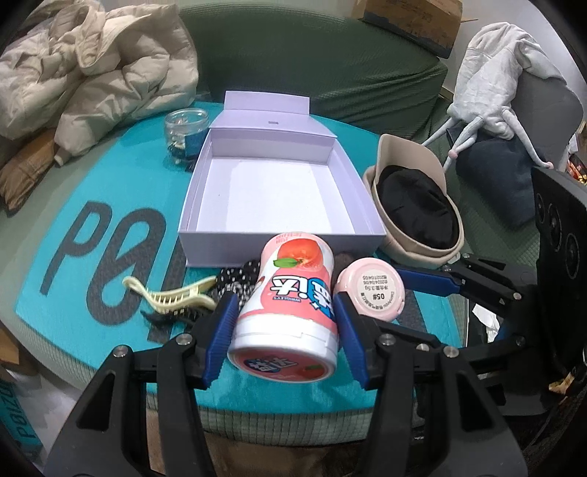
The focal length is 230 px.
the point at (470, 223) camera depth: 41 cm
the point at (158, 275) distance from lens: 24 cm
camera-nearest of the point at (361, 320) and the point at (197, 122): the point at (361, 320)
